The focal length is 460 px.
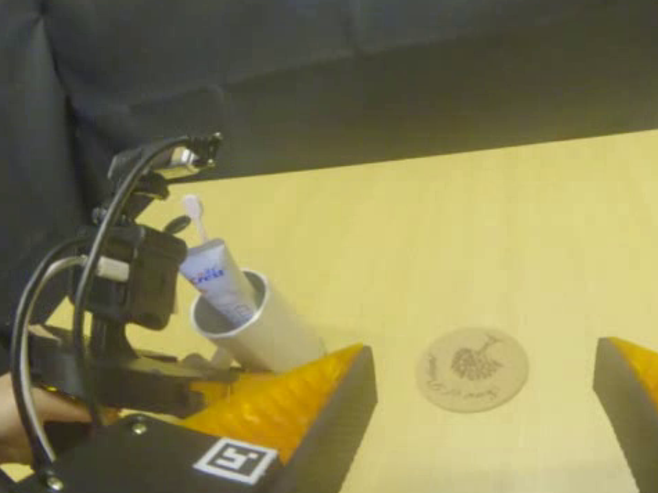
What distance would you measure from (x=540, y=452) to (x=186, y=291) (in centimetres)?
47.3

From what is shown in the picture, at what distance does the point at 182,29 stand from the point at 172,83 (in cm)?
13.2

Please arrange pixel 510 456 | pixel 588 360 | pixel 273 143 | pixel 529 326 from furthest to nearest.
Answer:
pixel 273 143 > pixel 529 326 > pixel 588 360 > pixel 510 456

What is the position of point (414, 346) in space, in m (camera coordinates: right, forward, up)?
(0.071, 0.394, -0.104)

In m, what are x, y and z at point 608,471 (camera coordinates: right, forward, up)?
(0.164, 0.229, -0.188)

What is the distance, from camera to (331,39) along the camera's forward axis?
64.0 centimetres

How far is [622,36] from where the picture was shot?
42.8cm

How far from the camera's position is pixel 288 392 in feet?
0.439

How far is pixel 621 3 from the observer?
0.396 m

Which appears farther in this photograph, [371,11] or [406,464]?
[371,11]

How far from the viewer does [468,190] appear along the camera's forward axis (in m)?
0.570

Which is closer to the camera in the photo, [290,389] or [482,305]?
[290,389]

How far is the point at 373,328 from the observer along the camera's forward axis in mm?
431

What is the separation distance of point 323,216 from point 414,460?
16.38 inches

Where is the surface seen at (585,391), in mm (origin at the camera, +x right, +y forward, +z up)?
(180, 289, -136)

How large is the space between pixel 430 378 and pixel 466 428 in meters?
0.063

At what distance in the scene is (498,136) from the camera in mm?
629

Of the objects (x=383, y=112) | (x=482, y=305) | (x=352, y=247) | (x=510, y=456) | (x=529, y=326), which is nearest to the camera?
(x=510, y=456)

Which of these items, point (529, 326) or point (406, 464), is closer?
point (406, 464)

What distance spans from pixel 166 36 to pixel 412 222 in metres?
0.639

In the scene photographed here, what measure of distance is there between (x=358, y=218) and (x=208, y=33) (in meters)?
0.483

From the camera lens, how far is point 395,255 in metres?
0.517

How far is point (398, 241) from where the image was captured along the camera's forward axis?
1.754 ft
